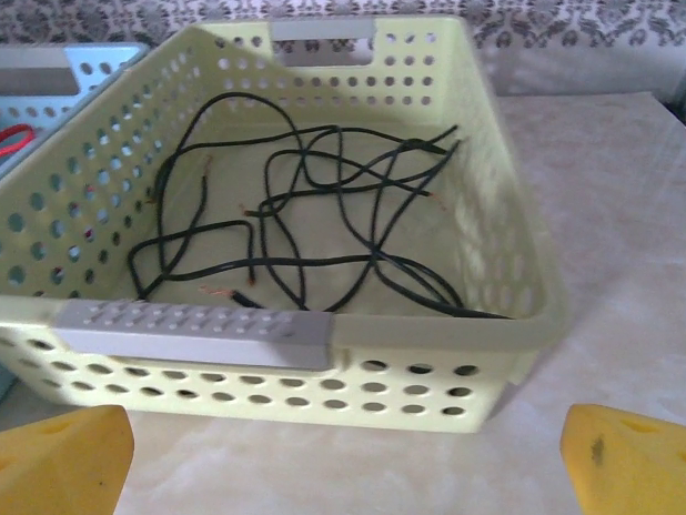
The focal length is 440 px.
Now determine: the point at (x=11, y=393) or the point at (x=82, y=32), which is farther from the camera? The point at (x=82, y=32)
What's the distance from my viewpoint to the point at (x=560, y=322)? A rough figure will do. 115 millimetres
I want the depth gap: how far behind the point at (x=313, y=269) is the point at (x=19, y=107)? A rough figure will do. 88 millimetres
